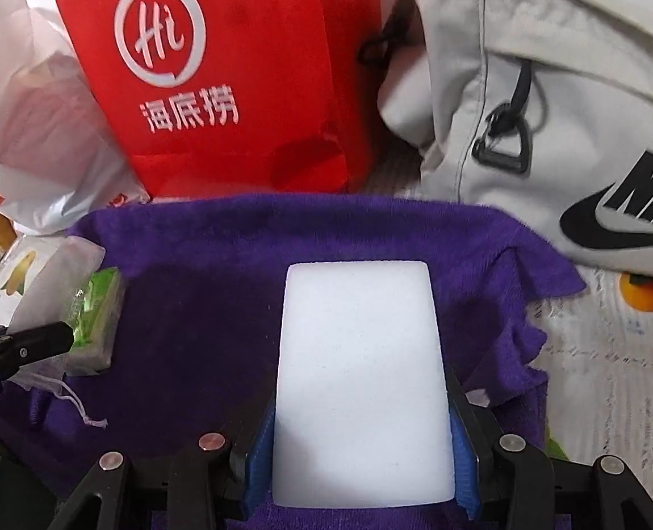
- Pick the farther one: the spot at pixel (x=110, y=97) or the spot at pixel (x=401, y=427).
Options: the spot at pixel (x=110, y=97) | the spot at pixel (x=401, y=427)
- the spot at pixel (x=110, y=97)
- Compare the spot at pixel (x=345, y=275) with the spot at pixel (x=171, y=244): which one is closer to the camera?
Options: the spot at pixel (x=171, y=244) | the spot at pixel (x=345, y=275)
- the spot at pixel (x=345, y=275)
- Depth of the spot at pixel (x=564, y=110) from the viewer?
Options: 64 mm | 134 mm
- 134 mm
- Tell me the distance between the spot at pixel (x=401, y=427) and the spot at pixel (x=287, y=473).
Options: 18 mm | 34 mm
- 34 mm
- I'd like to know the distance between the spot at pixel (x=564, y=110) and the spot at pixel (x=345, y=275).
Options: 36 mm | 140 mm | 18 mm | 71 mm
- 140 mm
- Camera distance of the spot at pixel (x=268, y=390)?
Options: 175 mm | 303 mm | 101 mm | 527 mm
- 101 mm
